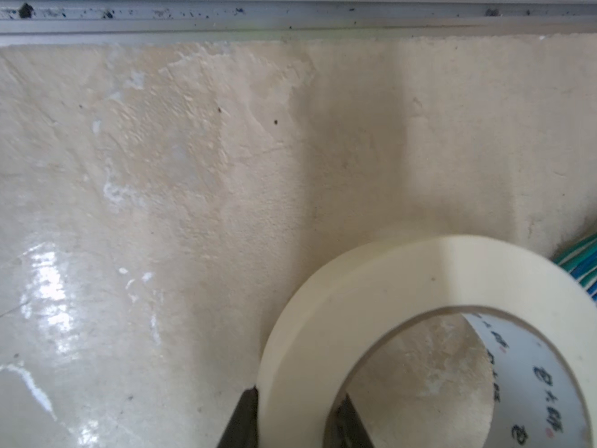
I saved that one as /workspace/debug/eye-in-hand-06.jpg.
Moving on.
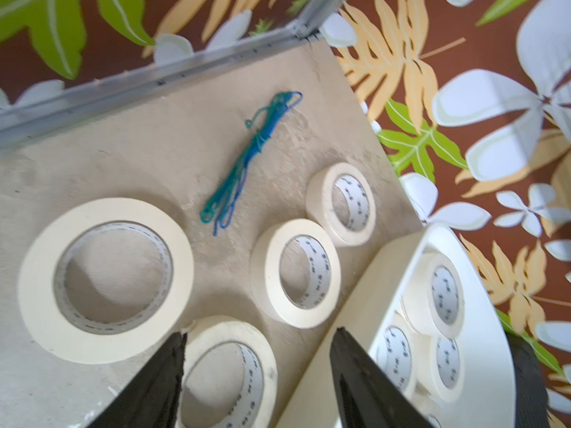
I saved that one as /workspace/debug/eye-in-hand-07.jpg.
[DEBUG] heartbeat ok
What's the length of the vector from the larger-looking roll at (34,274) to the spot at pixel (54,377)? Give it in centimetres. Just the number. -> 8.3
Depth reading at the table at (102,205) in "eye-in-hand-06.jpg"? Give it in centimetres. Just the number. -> 10.6
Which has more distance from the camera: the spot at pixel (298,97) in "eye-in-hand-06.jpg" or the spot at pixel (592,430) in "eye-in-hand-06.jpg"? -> spot at pixel (298,97) in "eye-in-hand-06.jpg"
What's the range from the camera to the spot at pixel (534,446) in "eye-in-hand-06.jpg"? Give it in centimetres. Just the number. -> 10.1
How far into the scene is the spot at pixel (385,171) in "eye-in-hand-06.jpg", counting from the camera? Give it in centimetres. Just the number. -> 13.9
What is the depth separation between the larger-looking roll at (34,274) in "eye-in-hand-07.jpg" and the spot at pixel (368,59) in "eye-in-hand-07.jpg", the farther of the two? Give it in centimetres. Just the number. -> 33.4
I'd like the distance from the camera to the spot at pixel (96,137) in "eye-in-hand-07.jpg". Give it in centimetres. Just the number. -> 21.0
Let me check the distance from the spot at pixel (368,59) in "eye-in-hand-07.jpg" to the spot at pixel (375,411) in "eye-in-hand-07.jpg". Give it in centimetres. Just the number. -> 54.6
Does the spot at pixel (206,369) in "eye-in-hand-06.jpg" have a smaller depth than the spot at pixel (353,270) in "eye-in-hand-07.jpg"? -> Yes
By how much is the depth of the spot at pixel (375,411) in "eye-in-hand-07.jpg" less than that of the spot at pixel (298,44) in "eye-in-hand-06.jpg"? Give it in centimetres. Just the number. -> 5.7
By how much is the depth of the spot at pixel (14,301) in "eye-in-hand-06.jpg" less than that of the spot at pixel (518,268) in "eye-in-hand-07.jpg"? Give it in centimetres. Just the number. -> 43.4
